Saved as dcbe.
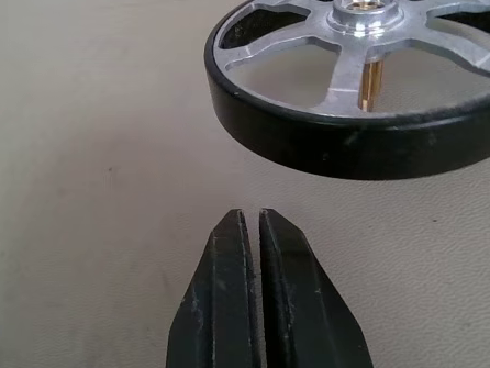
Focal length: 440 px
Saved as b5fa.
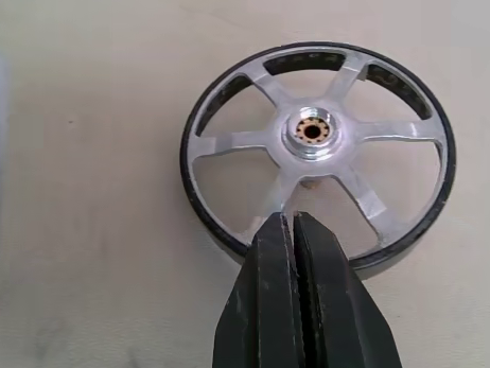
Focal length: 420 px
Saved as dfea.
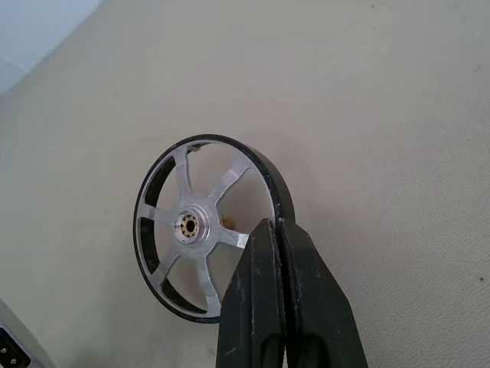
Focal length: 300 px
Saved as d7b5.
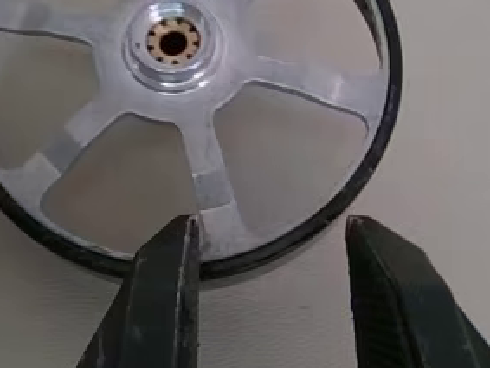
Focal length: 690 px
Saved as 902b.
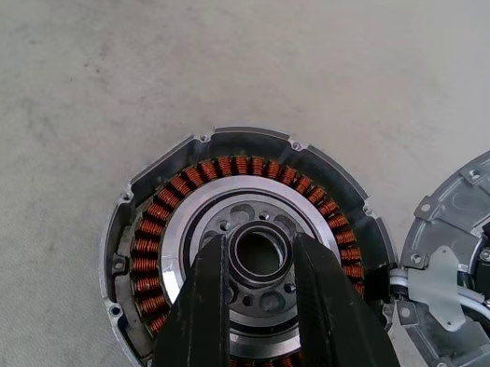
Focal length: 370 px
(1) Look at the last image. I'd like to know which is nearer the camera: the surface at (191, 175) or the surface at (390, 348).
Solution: surface at (390, 348)
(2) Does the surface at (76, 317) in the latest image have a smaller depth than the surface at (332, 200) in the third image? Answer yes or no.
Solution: yes
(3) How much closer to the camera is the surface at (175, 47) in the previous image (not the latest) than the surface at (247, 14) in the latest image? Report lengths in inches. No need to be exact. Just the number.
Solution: 4
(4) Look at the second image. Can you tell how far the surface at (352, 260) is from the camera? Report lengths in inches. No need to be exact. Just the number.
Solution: 4
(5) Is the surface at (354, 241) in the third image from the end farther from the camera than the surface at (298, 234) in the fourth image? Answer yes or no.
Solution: yes
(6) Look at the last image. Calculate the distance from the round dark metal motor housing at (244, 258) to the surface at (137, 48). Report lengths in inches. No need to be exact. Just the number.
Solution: 5
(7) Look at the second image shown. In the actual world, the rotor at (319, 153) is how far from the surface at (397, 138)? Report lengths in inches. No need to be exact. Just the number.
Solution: 1
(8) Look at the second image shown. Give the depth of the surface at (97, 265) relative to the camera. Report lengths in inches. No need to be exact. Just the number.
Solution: 5
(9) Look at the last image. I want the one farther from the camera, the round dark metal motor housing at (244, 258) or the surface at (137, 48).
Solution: surface at (137, 48)
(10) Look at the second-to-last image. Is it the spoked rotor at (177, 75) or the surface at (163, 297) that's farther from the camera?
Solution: spoked rotor at (177, 75)
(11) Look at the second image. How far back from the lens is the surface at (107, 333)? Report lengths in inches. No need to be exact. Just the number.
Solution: 5
